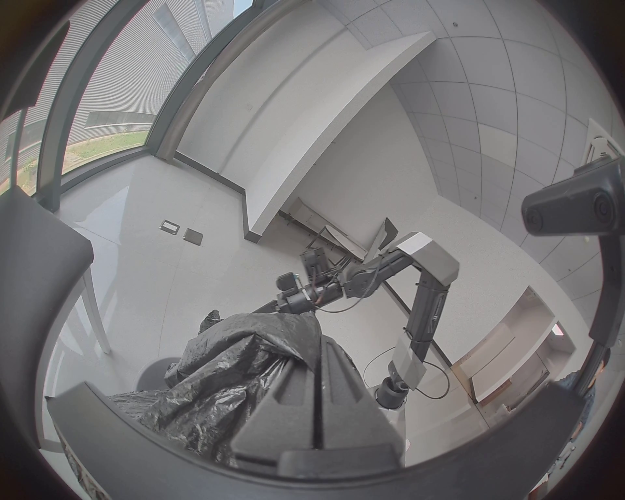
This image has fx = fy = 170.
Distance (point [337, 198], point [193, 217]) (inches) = 89.6
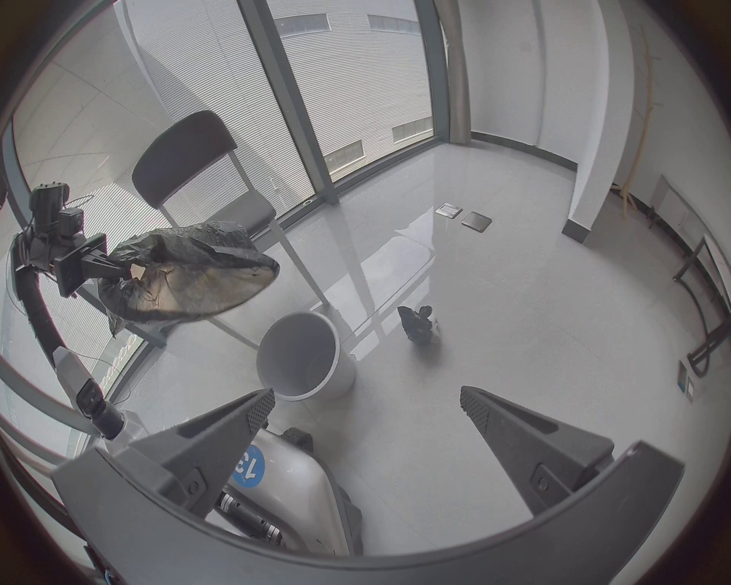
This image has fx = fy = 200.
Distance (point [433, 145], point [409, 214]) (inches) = 50.9
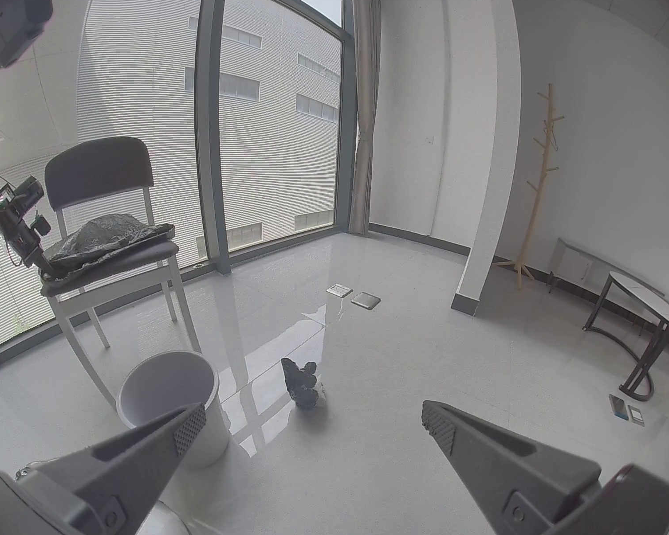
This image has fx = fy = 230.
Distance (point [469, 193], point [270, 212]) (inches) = 72.4
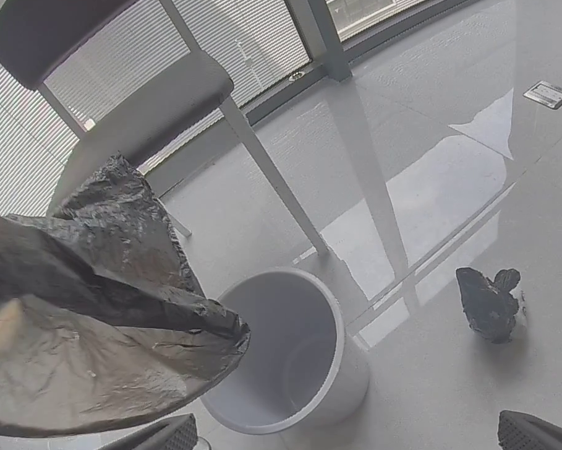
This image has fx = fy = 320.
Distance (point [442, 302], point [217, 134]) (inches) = 19.5
